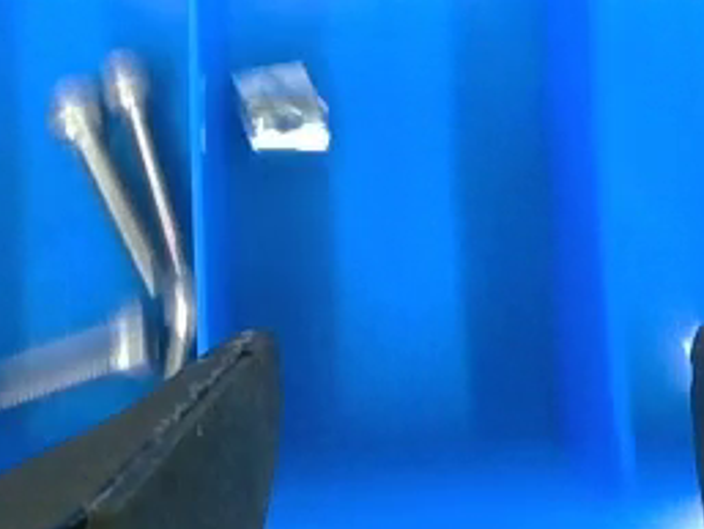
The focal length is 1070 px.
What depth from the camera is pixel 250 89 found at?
260 mm

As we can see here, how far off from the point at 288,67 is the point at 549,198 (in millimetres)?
72

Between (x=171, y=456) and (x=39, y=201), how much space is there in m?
0.171

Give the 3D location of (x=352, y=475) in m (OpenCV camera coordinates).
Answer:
(0.001, 0.051, 0.262)

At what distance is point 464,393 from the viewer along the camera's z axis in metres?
0.265

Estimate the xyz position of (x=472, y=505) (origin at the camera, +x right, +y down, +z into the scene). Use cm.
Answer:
(2.5, 4.9, 22.1)

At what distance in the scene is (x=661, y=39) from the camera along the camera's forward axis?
0.874ft

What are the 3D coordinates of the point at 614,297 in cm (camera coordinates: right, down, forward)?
(5.8, 0.7, 23.2)

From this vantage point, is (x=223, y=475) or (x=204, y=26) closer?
(x=223, y=475)

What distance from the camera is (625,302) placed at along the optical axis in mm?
266

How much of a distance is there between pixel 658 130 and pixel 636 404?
0.230ft

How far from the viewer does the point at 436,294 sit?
265 millimetres

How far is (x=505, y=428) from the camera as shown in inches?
10.42

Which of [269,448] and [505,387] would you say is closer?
[269,448]

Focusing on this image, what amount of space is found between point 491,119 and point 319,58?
4.5cm

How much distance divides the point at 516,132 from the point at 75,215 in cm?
10.8

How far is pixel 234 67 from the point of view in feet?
0.863

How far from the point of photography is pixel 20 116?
0.262 meters

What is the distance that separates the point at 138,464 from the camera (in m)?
0.099

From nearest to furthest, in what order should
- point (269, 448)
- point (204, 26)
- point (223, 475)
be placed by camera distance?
1. point (223, 475)
2. point (269, 448)
3. point (204, 26)

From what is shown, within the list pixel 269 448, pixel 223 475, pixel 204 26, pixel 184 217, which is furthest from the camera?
pixel 184 217

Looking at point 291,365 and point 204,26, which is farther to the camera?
point 291,365
